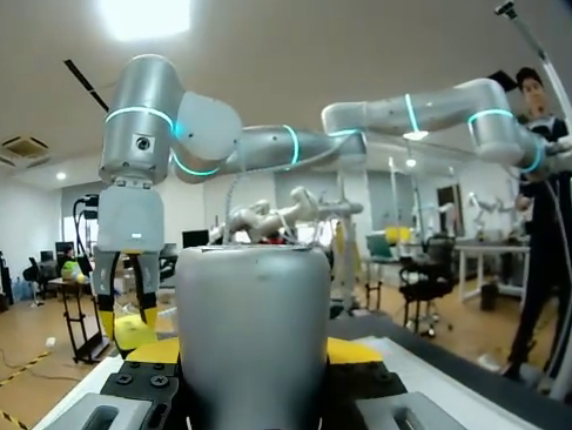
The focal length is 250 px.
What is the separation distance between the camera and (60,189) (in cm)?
386.1

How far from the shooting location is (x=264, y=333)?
62mm

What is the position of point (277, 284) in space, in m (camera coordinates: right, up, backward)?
(-0.002, -0.019, -0.065)

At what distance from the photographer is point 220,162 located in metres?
0.374

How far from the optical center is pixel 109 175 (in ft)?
0.796

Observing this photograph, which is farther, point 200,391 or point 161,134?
point 161,134

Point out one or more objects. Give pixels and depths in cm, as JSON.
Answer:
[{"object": "probe", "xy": [253, 354], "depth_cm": 6.1}]

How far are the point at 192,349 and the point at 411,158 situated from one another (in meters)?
5.636

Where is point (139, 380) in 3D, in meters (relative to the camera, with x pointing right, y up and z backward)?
(-0.046, -0.053, -0.056)

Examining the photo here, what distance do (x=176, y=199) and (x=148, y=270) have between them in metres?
4.608

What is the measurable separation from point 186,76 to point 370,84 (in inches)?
80.17

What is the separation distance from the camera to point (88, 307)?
2.652 m

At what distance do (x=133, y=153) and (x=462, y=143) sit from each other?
5427 millimetres

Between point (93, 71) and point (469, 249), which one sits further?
point (469, 249)

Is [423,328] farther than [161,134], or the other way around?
[423,328]

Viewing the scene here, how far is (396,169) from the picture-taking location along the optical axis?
4.706 metres

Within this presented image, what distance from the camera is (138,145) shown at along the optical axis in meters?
0.245

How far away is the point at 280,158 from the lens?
19.11 inches
